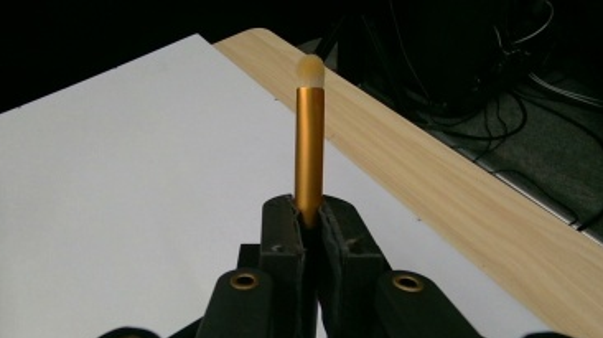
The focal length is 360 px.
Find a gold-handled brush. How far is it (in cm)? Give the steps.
Position in the image: (310, 70)
Opposite edges: (307, 226), (312, 55)
Size in the image = sqrt((312 - 307)^2 + (226 - 55)^2) = 171 px
Physical size ≈ 4.5 cm
Distance = focal length * physical size / size in the image = 360 * 4.5 / 171 = 9.5 cm
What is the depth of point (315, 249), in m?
0.10
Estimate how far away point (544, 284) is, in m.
0.26
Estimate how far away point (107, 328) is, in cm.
24.5
